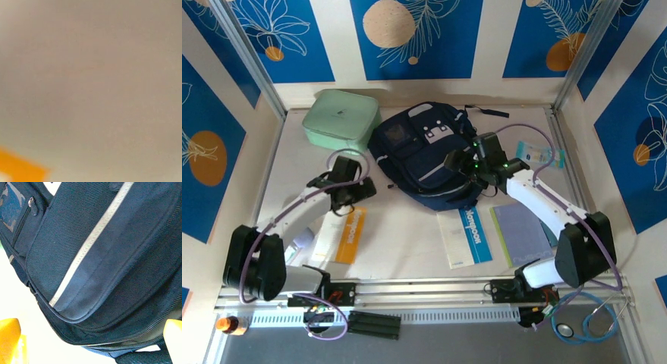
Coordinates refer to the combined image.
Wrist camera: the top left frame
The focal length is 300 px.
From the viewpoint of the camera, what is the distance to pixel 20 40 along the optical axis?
15.4cm

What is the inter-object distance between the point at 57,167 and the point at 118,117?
0.045 m

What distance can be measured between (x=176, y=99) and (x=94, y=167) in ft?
0.211

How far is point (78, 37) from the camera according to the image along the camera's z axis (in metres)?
0.166

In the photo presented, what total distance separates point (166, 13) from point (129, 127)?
0.233 ft

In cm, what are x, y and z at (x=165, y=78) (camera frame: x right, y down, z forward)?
(4.3, -0.8, 18.8)

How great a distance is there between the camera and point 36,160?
0.164 m

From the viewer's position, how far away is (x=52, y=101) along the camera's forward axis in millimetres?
164

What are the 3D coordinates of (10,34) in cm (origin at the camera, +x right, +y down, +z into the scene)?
(-4.2, -3.0, 15.2)

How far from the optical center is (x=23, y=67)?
0.512ft

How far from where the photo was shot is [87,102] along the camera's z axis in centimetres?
17.1

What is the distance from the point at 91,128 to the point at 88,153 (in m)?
0.014

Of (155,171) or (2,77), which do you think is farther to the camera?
(155,171)

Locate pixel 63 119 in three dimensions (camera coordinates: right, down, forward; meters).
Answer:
(-0.016, 0.016, 0.167)

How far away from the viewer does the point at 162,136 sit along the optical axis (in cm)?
19.1

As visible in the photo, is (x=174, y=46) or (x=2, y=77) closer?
(x=2, y=77)

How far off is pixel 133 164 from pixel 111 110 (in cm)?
3.5

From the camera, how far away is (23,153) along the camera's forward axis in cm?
16.0

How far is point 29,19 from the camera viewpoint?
155 mm

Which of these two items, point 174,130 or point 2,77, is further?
point 174,130

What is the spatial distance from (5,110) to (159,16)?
0.105 metres
